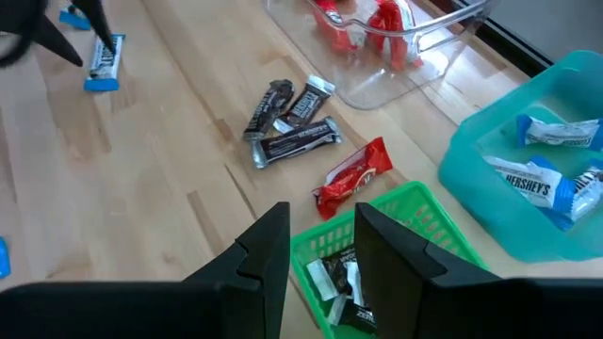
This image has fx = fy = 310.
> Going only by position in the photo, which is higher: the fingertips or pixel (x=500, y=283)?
The fingertips are higher in the photo.
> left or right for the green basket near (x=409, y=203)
The answer is right.
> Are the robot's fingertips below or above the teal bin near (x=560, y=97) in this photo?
The robot's fingertips appear below the teal bin near (x=560, y=97) in the photo.
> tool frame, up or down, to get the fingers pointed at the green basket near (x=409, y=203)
Shift down.
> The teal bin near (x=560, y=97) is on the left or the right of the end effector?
It's right for the teal bin near (x=560, y=97).
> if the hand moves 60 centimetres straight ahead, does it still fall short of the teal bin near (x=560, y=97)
Nope.
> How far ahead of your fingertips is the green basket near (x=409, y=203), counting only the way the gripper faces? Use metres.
About 0.118 metres along the axis.
